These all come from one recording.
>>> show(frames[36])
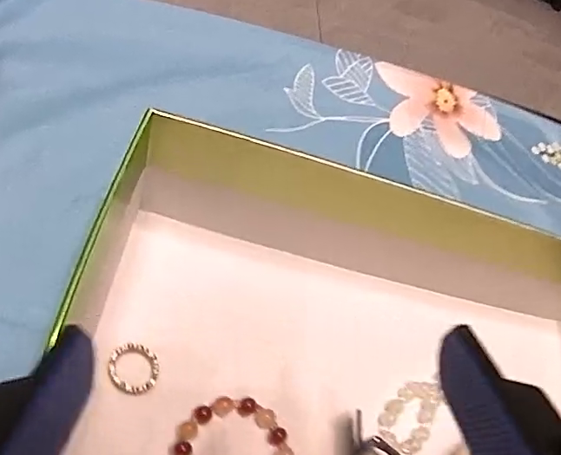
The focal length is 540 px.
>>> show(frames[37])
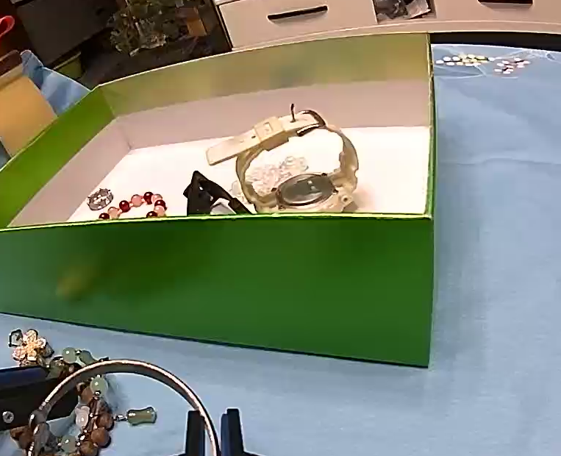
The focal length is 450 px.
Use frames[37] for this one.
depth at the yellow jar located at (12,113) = 0.414 m
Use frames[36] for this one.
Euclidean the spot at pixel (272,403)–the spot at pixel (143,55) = 0.230 m
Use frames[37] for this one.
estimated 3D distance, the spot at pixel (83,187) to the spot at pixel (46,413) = 0.228 m
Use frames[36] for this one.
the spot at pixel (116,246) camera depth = 0.227 m
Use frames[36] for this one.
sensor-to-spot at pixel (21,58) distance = 0.299 m
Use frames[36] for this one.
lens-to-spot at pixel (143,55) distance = 0.327 m
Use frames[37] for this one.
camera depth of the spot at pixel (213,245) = 0.157 m
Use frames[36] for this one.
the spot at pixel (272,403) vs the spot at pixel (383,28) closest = the spot at pixel (272,403)
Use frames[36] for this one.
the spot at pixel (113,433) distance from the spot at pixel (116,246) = 0.081 m
